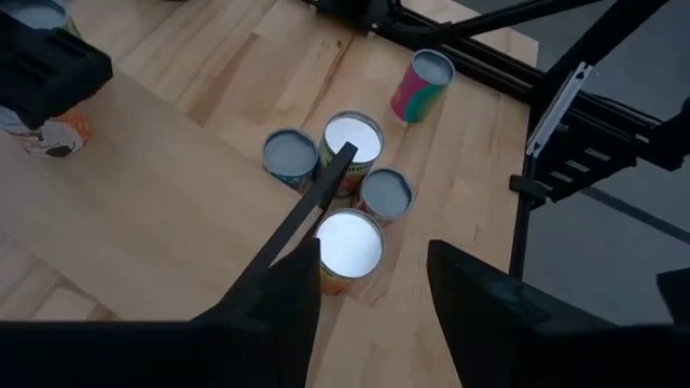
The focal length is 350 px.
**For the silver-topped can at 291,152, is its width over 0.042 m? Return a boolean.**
true

